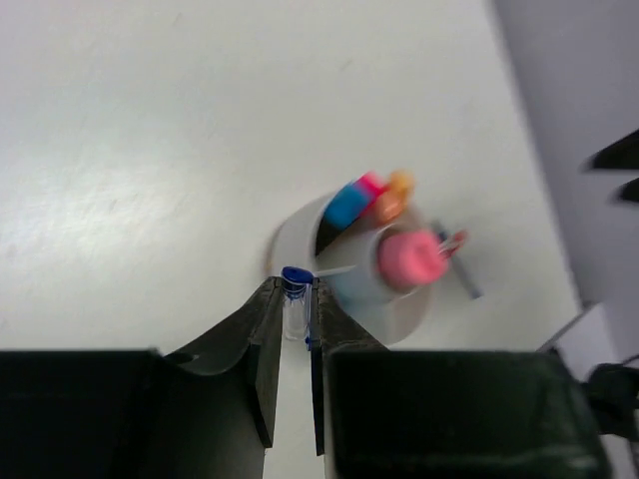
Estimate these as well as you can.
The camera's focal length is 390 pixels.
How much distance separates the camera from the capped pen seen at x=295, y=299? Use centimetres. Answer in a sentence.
In this image, the depth of the capped pen seen at x=295, y=299 is roughly 15.0cm.

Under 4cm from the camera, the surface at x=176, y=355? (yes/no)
no

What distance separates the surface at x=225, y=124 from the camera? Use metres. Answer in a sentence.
In this image, the depth of the surface at x=225, y=124 is roughly 0.389m.

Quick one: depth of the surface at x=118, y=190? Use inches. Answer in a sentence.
The surface at x=118, y=190 has a depth from the camera of 12.9in.

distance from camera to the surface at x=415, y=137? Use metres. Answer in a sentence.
Along the camera's viewing axis, the surface at x=415, y=137 is 0.537m out.

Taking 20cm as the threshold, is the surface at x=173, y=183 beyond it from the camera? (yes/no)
yes

